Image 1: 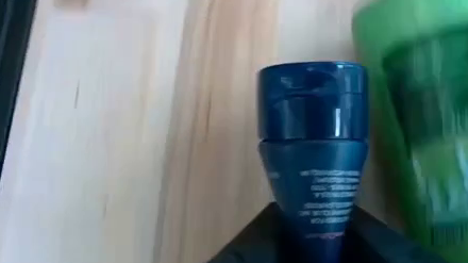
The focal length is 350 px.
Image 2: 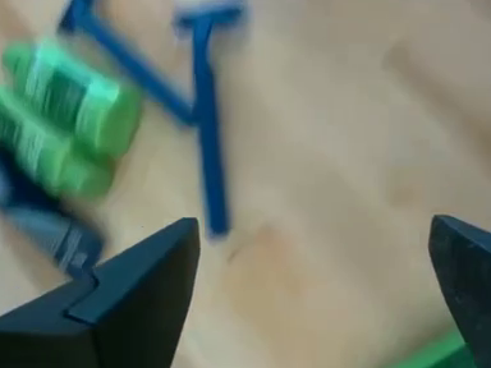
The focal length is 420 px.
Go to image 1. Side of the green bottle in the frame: right.
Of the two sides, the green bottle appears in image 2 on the left.
